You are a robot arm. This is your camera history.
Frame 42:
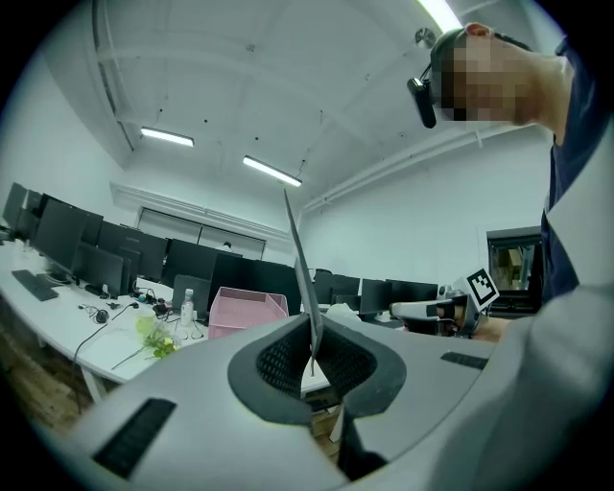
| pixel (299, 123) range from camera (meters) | 1.96 |
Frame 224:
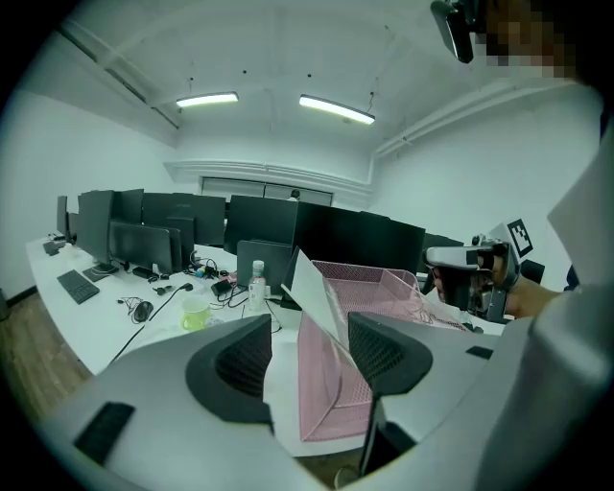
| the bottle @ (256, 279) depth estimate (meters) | 0.52 |
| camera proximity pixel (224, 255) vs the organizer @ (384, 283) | organizer @ (384, 283) |
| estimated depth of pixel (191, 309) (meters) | 0.37 |
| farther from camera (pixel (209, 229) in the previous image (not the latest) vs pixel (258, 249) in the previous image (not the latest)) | pixel (258, 249) in the previous image (not the latest) |
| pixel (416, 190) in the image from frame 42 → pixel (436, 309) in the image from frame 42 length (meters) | 2.42 |
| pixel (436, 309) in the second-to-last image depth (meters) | 0.17 |
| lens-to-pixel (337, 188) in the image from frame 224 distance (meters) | 3.24 |
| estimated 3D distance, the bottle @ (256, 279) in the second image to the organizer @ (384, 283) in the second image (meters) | 0.44 |
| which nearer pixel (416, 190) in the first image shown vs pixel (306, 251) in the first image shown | pixel (416, 190) in the first image shown |
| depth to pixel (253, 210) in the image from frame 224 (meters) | 0.79 |
